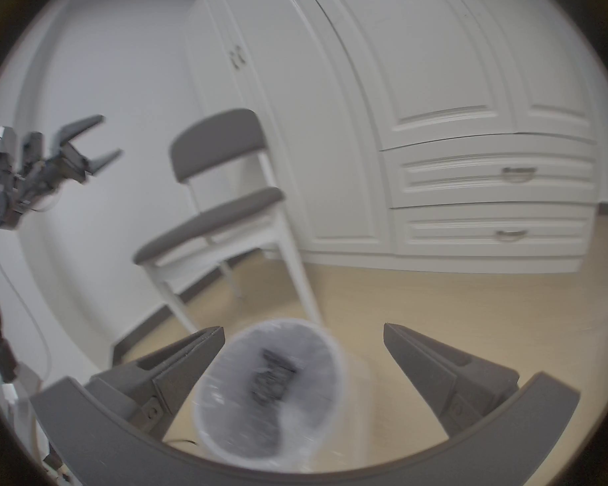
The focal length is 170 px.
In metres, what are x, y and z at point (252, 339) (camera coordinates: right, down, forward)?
(-0.091, 0.173, 0.277)

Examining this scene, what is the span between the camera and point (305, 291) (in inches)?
15.50

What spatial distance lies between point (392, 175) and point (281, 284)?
0.662 m

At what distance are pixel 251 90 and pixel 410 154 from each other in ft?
2.156

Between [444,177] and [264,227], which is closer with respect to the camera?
[264,227]

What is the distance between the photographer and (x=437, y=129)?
1.081ft

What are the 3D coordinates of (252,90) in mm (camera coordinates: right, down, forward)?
(-210, -630, 543)

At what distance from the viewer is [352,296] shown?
0.604m

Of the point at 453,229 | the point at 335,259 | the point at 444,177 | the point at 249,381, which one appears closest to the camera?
the point at 249,381

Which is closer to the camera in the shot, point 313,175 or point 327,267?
point 313,175

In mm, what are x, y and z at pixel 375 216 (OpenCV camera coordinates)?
(248, -93, 571)

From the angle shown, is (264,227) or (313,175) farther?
(313,175)

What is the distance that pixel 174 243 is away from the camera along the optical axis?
292 mm

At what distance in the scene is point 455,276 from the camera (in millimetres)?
483

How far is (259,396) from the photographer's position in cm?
24.4

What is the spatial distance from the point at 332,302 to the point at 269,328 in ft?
1.237

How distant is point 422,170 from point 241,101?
76.1 centimetres

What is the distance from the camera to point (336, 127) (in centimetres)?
48.1

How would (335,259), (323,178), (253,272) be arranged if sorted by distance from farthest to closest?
(253,272), (335,259), (323,178)

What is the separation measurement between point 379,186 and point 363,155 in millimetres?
108

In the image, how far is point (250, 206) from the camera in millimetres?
297

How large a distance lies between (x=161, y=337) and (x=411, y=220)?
48.72 inches

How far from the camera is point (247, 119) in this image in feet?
1.763
